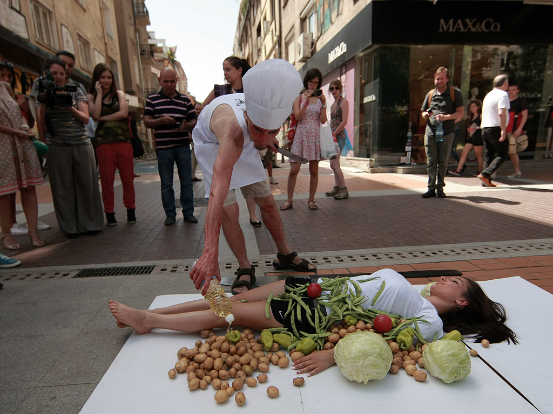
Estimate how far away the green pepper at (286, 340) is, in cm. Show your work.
Endpoints: (275, 333), (292, 344)
Real size ~ 11.3 cm
Size in the image = sqrt((292 - 275)**2 + (344 - 333)**2) = 20 px
Focal length ~ 360 px
Depth = focal length * real size / size in the image = 360 * 11.3 / 20 = 203.4 cm
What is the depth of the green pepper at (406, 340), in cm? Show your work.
Endpoints: (405, 327), (405, 350)
Real size ~ 12.0 cm
Size in the image = 350 - 327 = 23 px
Depth = focal length * real size / size in the image = 360 * 12.0 / 23 = 187.8 cm
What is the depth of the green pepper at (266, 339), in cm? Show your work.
Endpoints: (265, 329), (268, 351)
Real size ~ 12.1 cm
Size in the image = sqrt((268 - 265)**2 + (351 - 329)**2) = 22 px
Depth = focal length * real size / size in the image = 360 * 12.1 / 22 = 198.0 cm
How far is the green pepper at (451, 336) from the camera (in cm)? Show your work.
Endpoints: (442, 337), (462, 340)
Real size ~ 11.0 cm
Size in the image = sqrt((462 - 442)**2 + (340 - 337)**2) = 20 px
Depth = focal length * real size / size in the image = 360 * 11.0 / 20 = 198.0 cm
